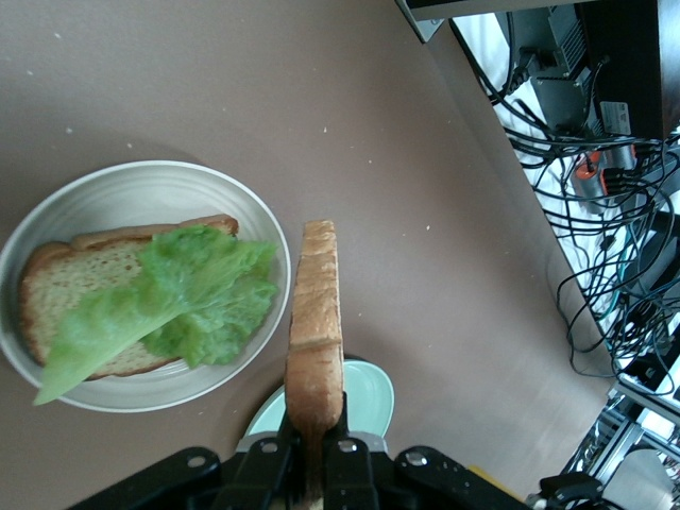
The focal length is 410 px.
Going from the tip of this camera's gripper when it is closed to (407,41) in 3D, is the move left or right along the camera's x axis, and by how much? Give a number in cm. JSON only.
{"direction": "right", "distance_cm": 6.8}

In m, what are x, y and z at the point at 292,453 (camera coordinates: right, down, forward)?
(-0.015, 0.057, 0.121)

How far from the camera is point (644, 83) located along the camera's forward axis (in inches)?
17.16

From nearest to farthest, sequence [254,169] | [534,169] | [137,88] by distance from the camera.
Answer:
[137,88]
[254,169]
[534,169]

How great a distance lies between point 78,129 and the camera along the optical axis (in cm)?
26.0

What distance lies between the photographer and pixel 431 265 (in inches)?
19.96

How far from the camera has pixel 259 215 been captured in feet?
1.088

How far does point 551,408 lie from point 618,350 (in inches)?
10.62

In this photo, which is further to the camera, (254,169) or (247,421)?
(247,421)

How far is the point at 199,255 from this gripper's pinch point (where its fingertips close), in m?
0.175

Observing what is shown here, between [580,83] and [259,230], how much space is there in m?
0.402

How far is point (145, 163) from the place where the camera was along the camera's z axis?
26.5 centimetres

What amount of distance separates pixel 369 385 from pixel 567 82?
42.4 cm

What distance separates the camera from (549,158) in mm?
541

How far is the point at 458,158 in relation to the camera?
1.528 feet

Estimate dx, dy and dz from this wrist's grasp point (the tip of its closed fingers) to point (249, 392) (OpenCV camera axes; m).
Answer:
(-0.086, 0.073, 0.253)

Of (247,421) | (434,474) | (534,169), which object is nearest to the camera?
(434,474)

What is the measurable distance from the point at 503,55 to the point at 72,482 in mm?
585

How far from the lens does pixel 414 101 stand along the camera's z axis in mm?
401

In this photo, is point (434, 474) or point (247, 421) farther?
point (247, 421)

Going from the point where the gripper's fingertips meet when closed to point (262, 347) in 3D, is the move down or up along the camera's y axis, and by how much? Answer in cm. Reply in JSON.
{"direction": "down", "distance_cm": 2.5}

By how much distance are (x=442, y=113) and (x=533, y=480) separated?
1.056m

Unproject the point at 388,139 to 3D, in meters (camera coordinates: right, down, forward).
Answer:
(0.043, -0.117, 0.400)

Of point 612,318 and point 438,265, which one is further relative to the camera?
point 612,318

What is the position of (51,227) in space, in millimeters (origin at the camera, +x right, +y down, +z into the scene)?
(-187, -20, 261)

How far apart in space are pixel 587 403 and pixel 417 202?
0.967m

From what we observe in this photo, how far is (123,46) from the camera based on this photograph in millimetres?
258
